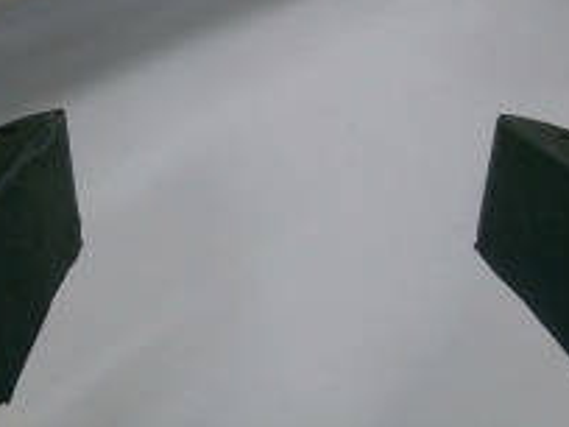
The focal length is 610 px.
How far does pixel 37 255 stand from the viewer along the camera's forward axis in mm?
88

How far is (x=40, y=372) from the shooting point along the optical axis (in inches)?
6.42

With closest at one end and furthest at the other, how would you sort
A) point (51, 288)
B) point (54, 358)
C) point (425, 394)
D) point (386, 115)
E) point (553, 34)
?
point (51, 288) < point (54, 358) < point (425, 394) < point (386, 115) < point (553, 34)

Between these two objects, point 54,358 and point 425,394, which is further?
point 425,394

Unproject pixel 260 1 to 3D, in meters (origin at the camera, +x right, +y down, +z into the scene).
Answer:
(-0.010, -0.090, 0.252)

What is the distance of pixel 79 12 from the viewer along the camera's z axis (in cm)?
22.0

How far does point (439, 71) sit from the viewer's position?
266mm

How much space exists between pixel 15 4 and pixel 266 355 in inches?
5.90

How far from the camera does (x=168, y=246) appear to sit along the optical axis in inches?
7.51

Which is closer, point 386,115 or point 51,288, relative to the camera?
point 51,288

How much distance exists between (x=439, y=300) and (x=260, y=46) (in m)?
0.118

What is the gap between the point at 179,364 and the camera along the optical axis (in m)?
0.176

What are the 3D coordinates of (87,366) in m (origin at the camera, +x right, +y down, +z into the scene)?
(-0.055, 0.042, 0.168)

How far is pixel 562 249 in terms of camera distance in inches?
3.63

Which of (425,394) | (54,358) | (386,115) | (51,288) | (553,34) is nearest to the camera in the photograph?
(51,288)

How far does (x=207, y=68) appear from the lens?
227 millimetres

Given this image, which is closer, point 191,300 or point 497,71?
point 191,300

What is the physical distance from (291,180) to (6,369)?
14.6cm

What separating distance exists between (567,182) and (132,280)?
0.129 metres

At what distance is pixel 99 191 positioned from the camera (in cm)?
19.2

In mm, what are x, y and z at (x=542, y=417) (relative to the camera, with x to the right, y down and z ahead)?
(83, 65, 207)

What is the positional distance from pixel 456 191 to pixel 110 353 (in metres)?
0.142

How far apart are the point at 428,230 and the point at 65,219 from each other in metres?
0.155
